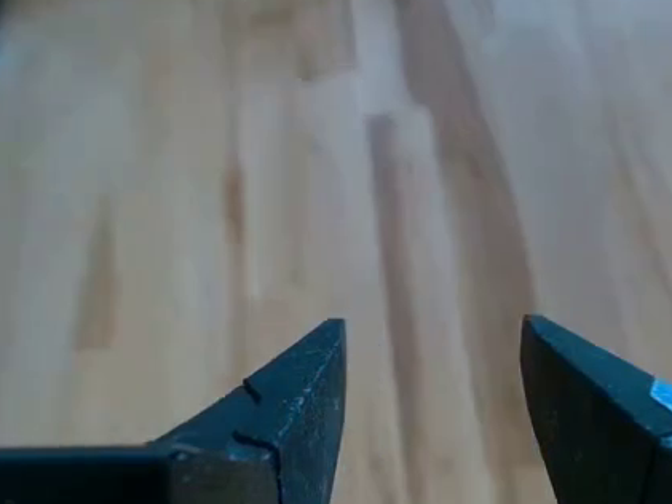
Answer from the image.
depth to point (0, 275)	39.6 centimeters.
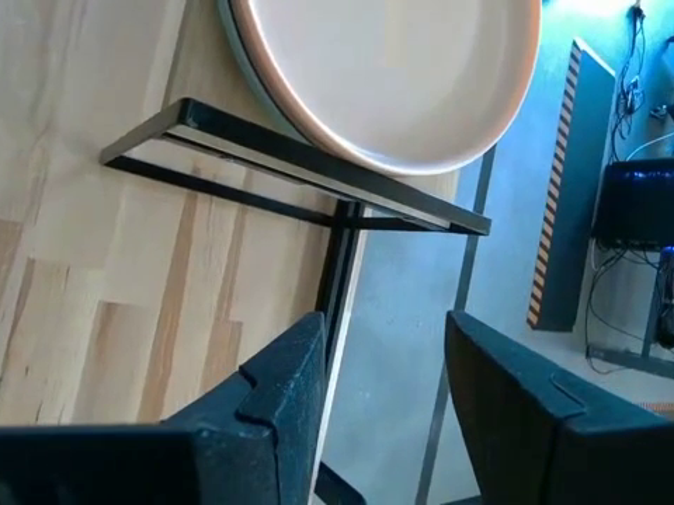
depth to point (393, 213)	28.1 centimeters.
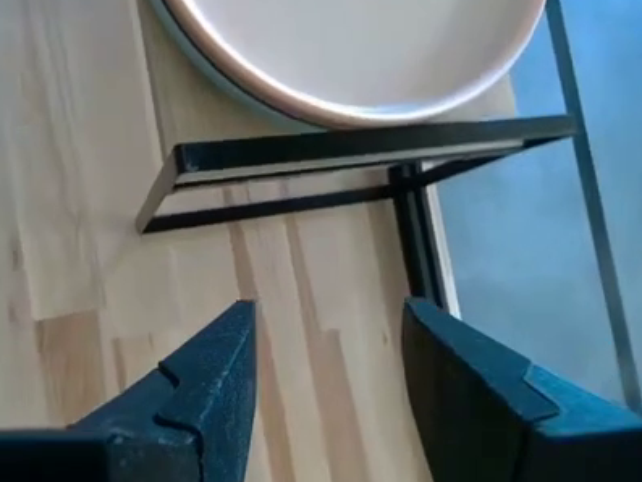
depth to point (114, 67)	34.9 centimeters.
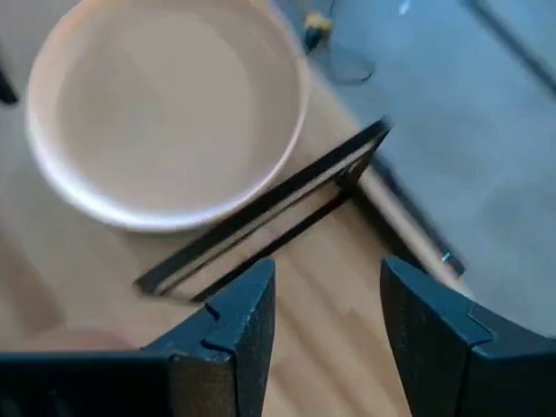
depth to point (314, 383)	38.5 centimeters.
